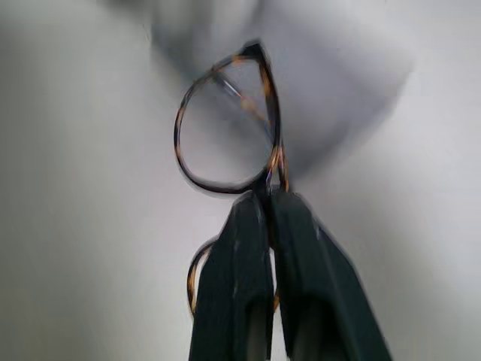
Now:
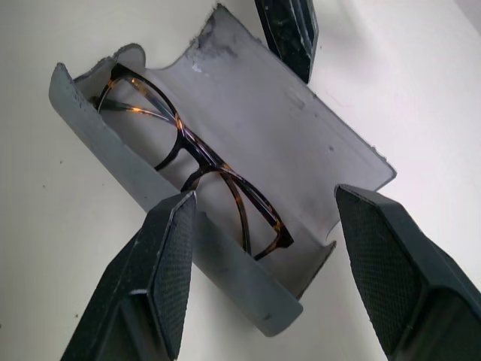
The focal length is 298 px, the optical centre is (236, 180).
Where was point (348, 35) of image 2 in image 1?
out of view
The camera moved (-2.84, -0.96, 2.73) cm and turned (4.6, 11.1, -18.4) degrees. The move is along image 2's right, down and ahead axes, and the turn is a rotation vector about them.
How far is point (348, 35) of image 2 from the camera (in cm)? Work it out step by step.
Same point in image 1: out of view, so can't triangulate
Depth ≈ 29.2 cm
